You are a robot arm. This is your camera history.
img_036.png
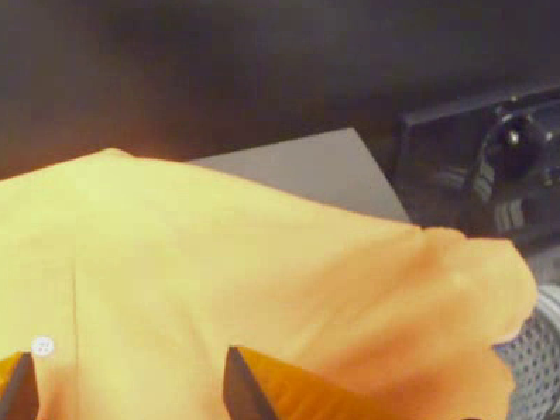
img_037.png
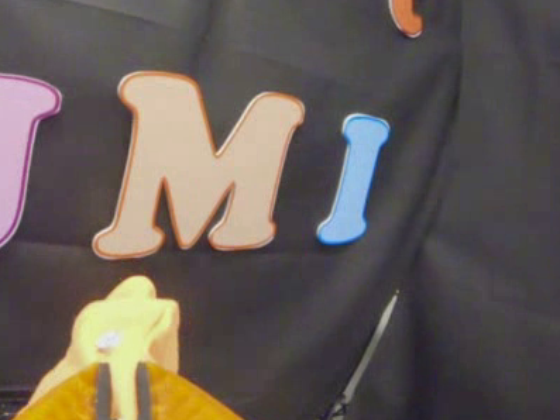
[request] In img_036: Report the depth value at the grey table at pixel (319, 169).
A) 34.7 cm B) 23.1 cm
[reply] B
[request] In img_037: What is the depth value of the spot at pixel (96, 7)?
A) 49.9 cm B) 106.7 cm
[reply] A
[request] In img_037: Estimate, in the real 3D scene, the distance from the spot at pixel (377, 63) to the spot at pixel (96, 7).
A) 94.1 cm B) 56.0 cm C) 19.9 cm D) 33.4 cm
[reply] B
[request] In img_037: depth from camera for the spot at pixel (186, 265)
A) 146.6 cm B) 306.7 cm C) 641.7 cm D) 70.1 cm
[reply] D
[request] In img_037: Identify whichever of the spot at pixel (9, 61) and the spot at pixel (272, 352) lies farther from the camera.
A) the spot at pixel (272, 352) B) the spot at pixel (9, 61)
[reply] A
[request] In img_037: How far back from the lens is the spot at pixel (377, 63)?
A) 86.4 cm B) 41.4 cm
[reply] A
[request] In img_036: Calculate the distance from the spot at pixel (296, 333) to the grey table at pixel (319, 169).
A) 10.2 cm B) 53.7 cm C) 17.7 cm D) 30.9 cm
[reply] A
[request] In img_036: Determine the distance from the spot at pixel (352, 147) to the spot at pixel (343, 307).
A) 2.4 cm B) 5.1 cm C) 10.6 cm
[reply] C
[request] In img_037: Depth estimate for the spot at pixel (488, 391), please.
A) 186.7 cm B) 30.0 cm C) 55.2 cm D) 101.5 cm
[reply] D
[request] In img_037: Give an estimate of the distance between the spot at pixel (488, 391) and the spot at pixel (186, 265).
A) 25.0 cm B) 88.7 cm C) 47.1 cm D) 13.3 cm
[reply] B
